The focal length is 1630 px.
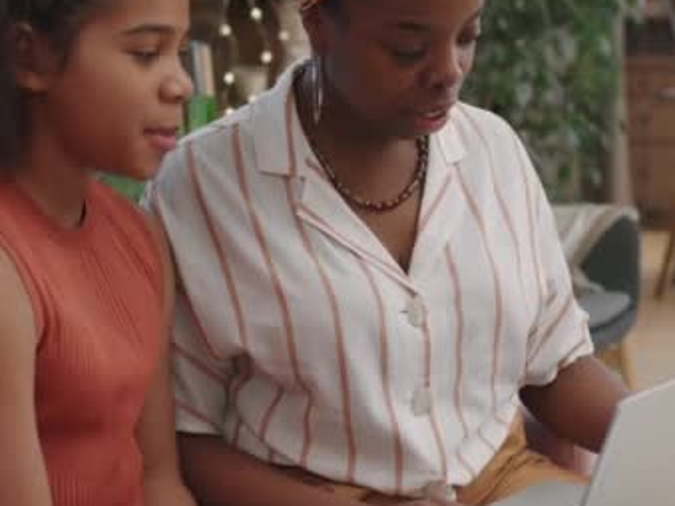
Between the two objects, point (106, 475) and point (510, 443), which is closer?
point (106, 475)

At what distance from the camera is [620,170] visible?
6743 millimetres

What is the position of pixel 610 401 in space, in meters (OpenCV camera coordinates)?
(0.26, 0.14, 1.52)

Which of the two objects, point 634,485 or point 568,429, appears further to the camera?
point 568,429

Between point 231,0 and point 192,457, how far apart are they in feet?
7.09

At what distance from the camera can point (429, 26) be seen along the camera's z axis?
1.35 metres

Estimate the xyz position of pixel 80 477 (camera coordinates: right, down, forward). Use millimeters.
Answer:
(-189, 165, 1211)

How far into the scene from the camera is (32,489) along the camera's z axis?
43.4 inches

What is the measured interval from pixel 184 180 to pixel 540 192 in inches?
13.9

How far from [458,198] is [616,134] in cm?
527

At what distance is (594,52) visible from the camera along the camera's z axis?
501 centimetres

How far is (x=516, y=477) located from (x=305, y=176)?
34 cm

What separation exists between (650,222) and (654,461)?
6.08m

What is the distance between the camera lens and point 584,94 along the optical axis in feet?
16.7

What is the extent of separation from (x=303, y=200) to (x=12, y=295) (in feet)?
1.19

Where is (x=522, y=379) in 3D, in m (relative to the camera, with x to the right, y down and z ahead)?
(0.17, 0.12, 1.53)

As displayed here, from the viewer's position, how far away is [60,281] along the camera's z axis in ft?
3.87

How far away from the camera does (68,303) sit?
117cm

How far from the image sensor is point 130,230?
4.35 feet

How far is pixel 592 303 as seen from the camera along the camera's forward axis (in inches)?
134

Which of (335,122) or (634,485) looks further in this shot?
(335,122)
